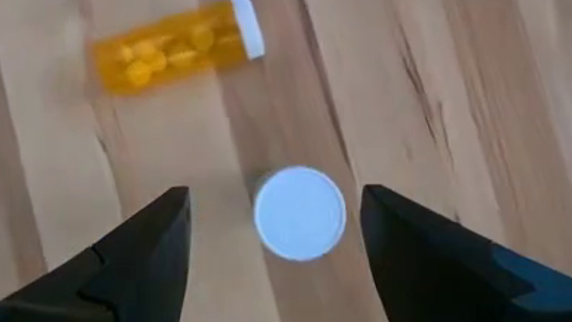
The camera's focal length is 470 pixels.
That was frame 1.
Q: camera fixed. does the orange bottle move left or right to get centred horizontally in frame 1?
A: right
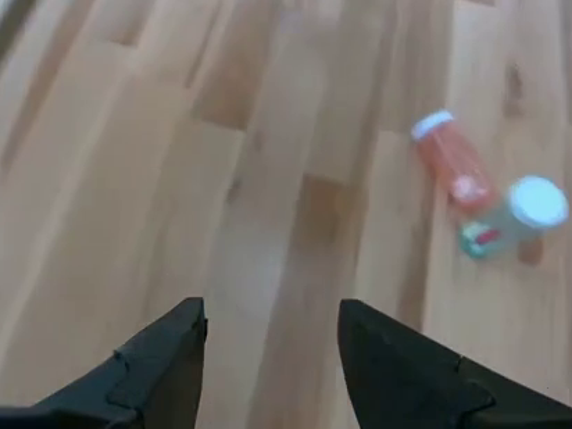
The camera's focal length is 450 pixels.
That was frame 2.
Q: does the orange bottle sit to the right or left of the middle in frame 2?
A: right
